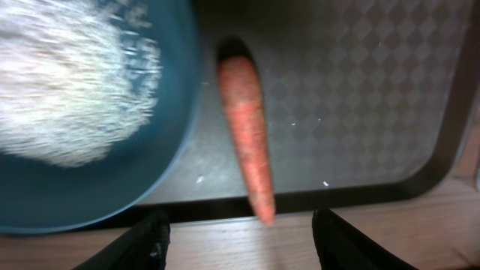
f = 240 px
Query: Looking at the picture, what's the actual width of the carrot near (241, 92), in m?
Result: ~0.022 m
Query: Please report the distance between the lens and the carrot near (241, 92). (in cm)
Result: ~15.8 cm
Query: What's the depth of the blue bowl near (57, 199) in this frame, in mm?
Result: ~168 mm
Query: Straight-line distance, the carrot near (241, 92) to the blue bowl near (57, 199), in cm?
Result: ~14.7 cm
